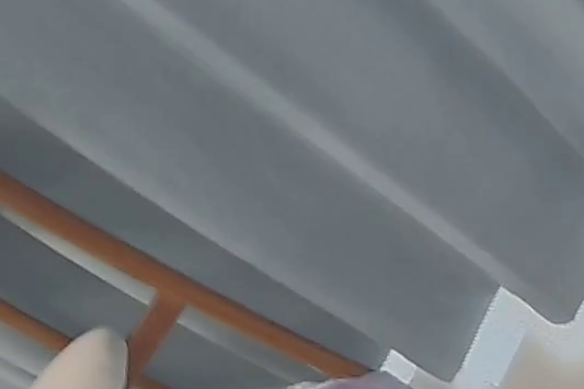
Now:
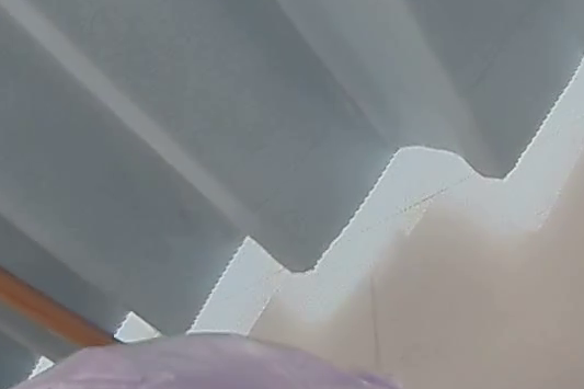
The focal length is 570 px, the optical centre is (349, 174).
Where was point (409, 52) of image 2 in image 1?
out of view
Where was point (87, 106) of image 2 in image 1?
[367, 198]
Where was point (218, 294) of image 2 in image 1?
[480, 341]
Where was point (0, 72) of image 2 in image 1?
[295, 182]
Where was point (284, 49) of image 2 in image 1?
[542, 143]
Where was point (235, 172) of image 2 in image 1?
[510, 250]
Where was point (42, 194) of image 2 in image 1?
[337, 275]
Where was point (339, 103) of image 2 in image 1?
out of view
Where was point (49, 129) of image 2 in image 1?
[339, 222]
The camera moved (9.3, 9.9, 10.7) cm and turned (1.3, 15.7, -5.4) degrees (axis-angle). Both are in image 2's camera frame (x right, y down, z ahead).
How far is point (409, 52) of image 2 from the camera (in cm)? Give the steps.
Match in image 1: out of view, so can't triangulate
Estimated depth ≈ 41.0 cm
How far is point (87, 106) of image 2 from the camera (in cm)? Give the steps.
Match in image 1: (367, 198)
Lens distortion: too large to triangulate
Estimated depth ≈ 50.7 cm
